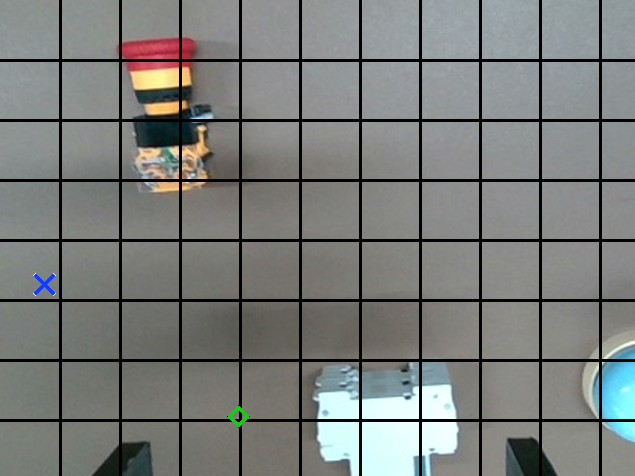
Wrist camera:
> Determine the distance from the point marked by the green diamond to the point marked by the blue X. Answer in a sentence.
The estimated distance from the point marked by the blue X to the point marked by the green diamond is 14.0 centimetres.
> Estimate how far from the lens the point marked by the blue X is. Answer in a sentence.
In camera coordinates, the point marked by the blue X has a depth of 36.7 centimetres.
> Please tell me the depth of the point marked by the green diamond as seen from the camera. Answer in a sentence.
Judging by eye, the point marked by the green diamond is 37.7 centimetres from the camera.
